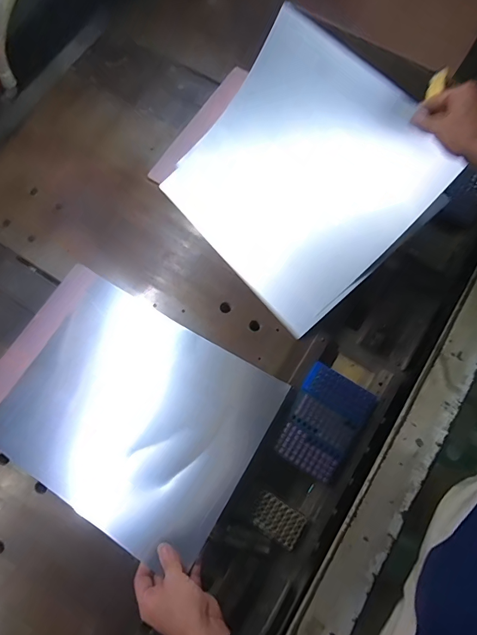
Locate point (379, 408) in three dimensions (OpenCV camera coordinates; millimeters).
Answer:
(230, 150, 620)

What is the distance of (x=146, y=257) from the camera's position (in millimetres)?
723

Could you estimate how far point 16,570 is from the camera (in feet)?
1.849

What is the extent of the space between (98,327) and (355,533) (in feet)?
1.737

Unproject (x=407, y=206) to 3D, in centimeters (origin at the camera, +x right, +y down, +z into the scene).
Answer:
(26.3, -17.3, 60.8)

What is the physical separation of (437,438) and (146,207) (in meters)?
0.642

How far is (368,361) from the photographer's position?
2.228 feet

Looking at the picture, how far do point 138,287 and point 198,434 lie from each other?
29.3cm

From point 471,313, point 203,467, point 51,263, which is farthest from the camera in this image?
point 51,263

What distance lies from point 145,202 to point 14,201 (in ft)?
0.836

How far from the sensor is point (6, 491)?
1.961 ft

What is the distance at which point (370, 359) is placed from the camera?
680 mm

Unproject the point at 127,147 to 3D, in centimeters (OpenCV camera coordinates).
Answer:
(-22.3, -34.1, 77.3)

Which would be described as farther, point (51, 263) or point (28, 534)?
point (51, 263)

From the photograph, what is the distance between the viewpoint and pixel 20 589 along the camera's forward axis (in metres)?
0.557

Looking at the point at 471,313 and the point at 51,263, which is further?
the point at 51,263

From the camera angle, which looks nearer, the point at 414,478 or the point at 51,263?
the point at 414,478

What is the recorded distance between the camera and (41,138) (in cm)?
75.4

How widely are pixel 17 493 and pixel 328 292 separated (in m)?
0.617

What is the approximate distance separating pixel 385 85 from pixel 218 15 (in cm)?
54.0

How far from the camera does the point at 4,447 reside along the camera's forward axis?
584 millimetres

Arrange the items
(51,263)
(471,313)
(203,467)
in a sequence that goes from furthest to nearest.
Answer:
(51,263) → (471,313) → (203,467)

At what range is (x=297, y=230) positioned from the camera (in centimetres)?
70.7
